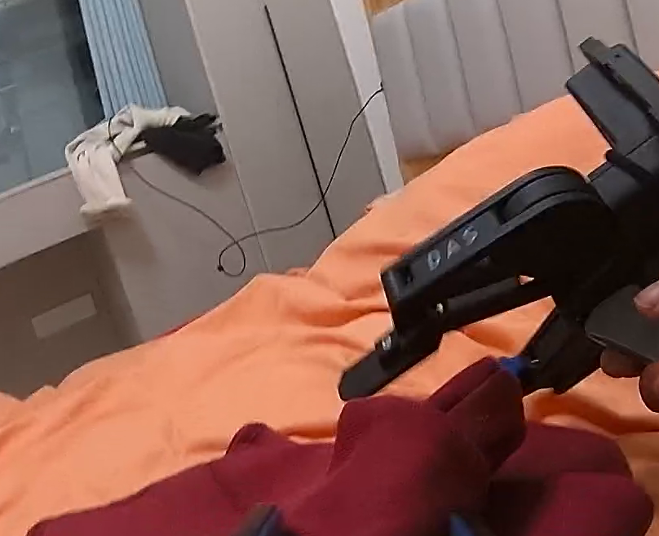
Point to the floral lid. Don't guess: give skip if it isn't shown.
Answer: skip
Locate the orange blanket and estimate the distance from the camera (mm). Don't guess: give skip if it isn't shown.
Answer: (163, 402), 547 millimetres
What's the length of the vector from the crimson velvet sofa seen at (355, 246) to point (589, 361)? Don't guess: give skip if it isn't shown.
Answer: skip
